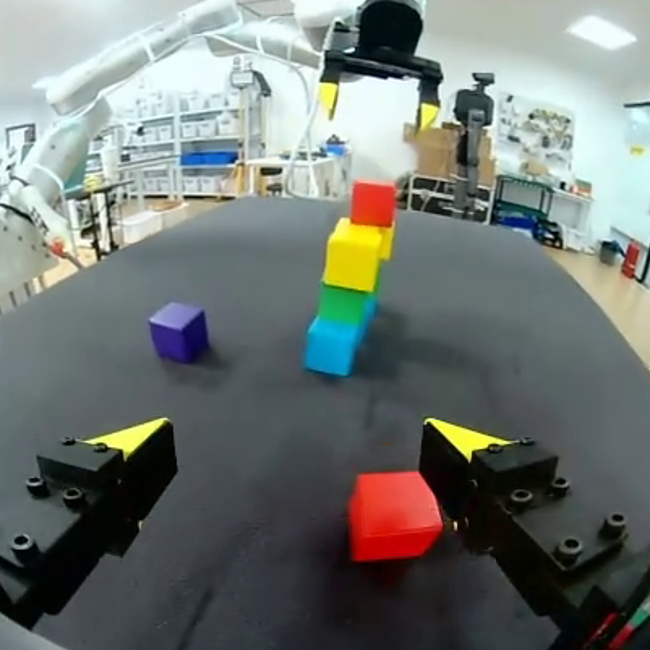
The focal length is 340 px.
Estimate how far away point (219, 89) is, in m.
3.93
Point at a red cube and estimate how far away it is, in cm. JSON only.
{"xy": [394, 514], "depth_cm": 10.7}
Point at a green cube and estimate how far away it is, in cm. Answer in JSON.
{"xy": [341, 307], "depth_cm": 22.2}
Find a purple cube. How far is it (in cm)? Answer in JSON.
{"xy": [179, 336], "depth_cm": 21.7}
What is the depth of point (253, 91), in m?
3.84
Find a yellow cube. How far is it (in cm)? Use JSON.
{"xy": [352, 255], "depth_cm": 19.9}
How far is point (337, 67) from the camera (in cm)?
30.7
